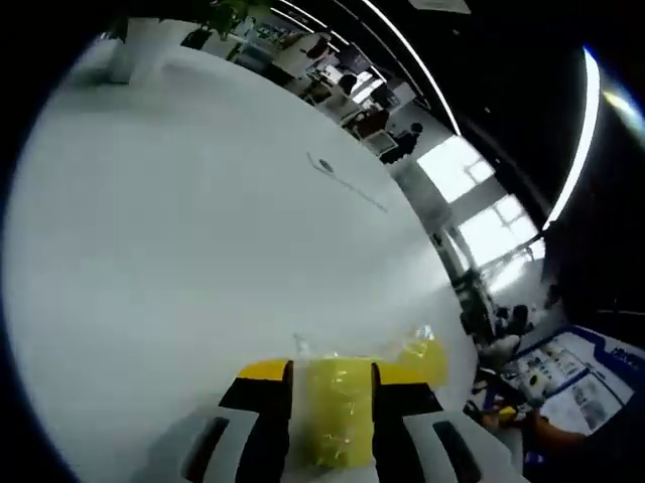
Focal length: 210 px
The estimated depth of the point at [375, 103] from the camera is 8.9ft.
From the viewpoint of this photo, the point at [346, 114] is 7.0ft away.
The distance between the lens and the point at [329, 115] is 7.0ft.
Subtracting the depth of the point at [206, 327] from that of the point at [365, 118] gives 8.4ft.
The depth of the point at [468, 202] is 13.1ft.
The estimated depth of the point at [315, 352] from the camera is 0.6ft.
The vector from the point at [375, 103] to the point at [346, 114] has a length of 3.7ft.
